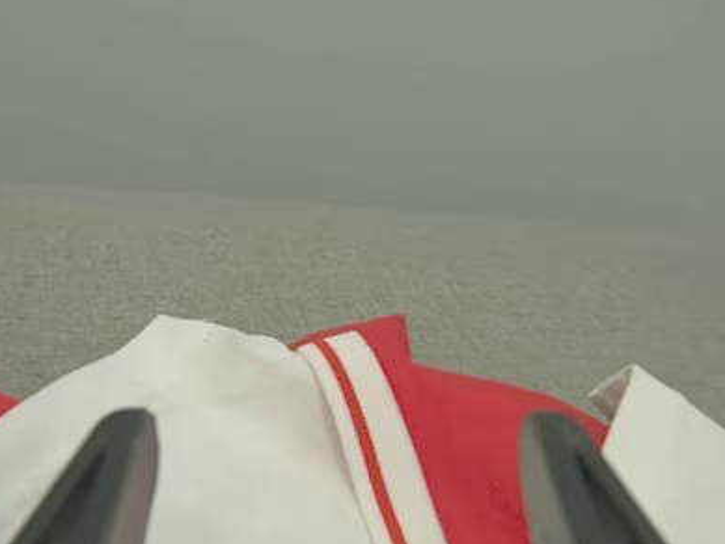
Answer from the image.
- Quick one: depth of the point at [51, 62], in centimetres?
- It's about 62.6 cm away.
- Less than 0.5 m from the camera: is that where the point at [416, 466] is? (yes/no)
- yes
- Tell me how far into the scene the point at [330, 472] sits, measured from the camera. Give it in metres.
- Approximately 0.210 m.
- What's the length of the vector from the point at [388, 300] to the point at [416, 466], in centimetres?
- Around 14.2 cm, point to point.
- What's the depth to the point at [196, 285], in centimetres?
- Roughly 32.8 cm.
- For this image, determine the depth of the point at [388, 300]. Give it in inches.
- It's 13.9 in away.
